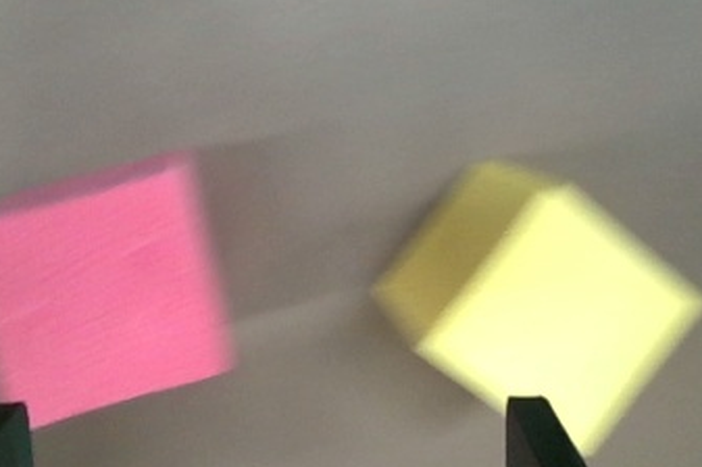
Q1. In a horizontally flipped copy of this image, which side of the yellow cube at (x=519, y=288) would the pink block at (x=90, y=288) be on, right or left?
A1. right

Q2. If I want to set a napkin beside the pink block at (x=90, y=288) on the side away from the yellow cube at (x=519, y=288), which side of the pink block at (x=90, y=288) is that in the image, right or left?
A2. left

